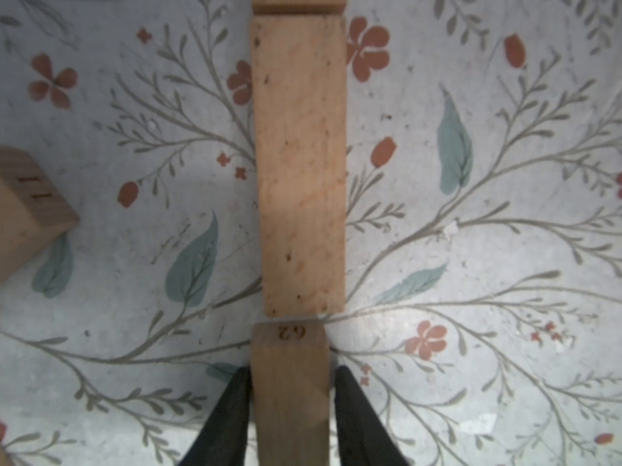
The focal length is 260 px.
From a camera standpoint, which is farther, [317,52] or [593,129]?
[593,129]

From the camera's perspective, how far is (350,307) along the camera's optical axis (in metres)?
0.094

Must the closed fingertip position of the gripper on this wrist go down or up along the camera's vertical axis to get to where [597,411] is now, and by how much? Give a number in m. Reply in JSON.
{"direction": "down", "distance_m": 0.018}

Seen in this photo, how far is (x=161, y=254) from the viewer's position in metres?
0.082

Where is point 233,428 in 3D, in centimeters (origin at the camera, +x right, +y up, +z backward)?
(-2.1, -4.9, -6.8)

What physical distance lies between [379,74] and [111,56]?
7.9cm

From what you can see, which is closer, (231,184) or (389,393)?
(231,184)

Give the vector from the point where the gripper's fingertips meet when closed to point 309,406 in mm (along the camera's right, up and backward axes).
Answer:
(7, -1, 12)

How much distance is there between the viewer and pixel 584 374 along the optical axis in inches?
4.39

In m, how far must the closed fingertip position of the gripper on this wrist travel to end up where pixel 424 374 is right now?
0.051

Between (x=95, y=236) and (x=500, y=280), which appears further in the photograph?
(x=500, y=280)

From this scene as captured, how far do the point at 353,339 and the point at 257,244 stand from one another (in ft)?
0.157

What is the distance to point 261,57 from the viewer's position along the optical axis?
63 millimetres

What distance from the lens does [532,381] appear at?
0.109 m

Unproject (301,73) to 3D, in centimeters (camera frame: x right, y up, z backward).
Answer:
(-0.3, 3.8, -6.6)

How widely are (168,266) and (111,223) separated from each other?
2.1 centimetres

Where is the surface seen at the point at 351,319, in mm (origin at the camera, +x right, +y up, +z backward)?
(14, -29, -95)

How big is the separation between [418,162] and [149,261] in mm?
93

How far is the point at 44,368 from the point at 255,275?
0.081 m

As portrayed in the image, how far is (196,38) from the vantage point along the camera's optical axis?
0.073 m

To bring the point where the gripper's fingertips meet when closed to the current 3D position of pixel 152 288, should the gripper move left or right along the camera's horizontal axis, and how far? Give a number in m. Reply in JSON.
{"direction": "left", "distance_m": 0.046}

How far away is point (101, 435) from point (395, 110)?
14.9 centimetres

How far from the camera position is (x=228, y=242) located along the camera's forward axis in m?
0.084

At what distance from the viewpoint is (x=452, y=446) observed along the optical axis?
4.36 inches

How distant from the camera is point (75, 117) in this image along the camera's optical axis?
0.237ft
